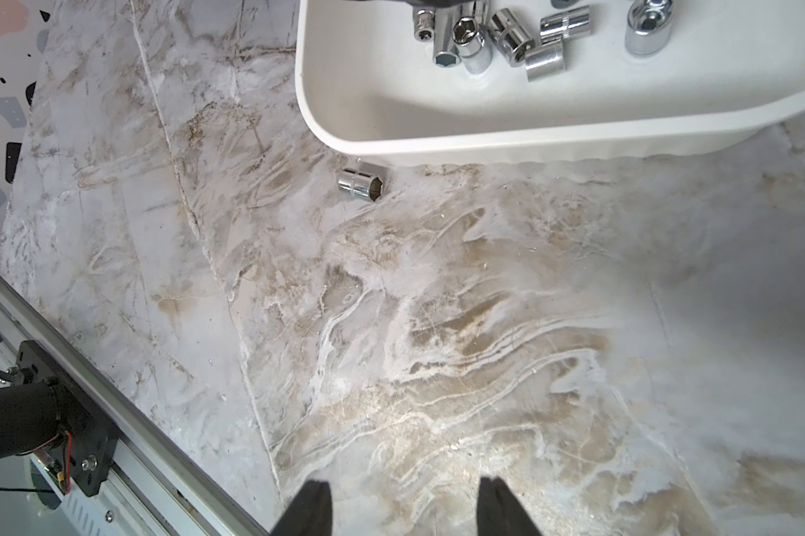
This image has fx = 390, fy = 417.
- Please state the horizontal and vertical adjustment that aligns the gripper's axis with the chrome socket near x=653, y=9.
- 0.116 meters to the right, then 0.110 meters up.
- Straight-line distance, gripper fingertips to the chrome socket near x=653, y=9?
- Roughly 0.225 meters.
